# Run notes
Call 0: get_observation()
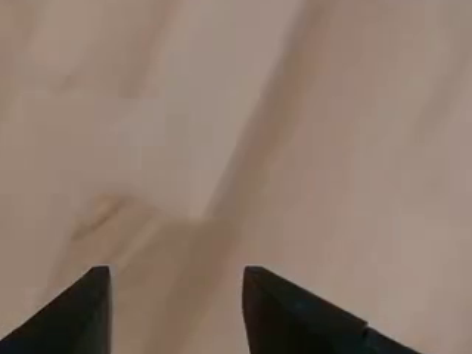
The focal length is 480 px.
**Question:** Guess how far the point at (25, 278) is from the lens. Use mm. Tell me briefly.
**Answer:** It's about 174 millimeters away.

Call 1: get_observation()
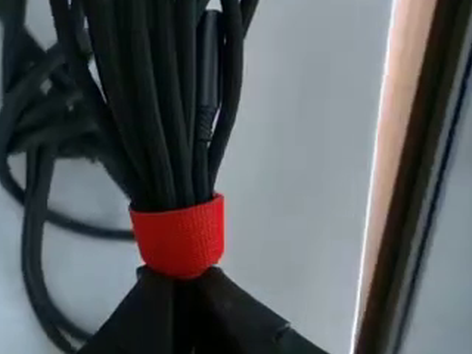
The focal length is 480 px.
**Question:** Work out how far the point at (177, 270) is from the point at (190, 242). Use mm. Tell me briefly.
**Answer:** Approximately 6 millimeters.

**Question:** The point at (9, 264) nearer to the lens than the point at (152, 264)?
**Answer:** No.

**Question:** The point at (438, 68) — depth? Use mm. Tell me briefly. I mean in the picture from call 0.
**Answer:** Around 225 millimeters.

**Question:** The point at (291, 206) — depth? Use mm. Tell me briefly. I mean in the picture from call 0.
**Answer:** 205 millimeters or so.

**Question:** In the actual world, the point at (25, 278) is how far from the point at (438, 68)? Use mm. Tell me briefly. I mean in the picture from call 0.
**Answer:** 192 millimeters

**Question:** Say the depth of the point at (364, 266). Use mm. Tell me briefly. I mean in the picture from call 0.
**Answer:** 211 millimeters, roughly.

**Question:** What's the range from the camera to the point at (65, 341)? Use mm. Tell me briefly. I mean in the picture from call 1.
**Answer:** Roughly 175 millimeters.

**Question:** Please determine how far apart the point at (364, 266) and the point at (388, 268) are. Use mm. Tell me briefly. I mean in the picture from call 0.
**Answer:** They're about 10 millimeters apart.

